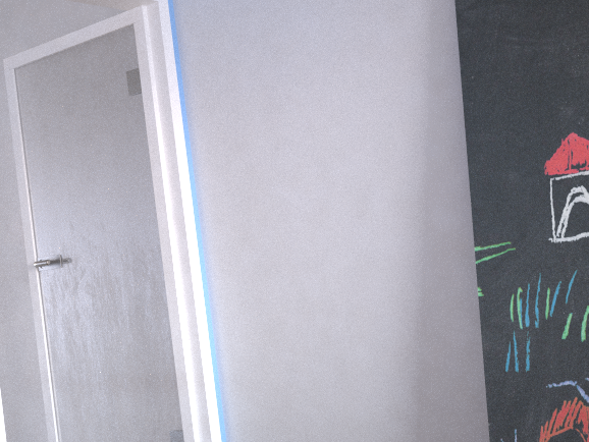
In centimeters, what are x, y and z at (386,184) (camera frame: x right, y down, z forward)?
(31, -12, 311)

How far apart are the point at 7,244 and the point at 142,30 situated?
1.54 metres

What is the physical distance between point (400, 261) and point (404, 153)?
1.20 ft

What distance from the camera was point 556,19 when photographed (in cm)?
264

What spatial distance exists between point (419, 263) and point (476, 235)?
1.08 ft

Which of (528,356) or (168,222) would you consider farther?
(168,222)

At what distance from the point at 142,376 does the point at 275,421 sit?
65cm

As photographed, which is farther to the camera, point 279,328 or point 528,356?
point 279,328

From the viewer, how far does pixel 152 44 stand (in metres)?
3.68

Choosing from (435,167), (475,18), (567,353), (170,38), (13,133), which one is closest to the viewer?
(567,353)

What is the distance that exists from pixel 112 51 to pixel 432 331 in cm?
181

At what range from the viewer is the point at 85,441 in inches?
157

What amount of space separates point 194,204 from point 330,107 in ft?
2.51

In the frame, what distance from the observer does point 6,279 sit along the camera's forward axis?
4.60 metres

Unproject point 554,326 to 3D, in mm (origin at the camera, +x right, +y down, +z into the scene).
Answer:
(733, 299, 2589)

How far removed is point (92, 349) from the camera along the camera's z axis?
3945 mm

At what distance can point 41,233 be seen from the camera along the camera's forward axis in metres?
4.11

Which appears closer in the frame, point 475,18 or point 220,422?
point 475,18

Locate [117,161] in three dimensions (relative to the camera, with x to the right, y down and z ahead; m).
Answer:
(-0.75, -0.25, 3.80)

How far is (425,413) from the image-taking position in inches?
120

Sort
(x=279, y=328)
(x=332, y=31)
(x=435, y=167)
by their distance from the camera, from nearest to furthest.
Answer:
(x=435, y=167) → (x=332, y=31) → (x=279, y=328)

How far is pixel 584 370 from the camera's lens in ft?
8.30

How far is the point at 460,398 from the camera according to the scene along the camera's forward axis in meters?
2.97
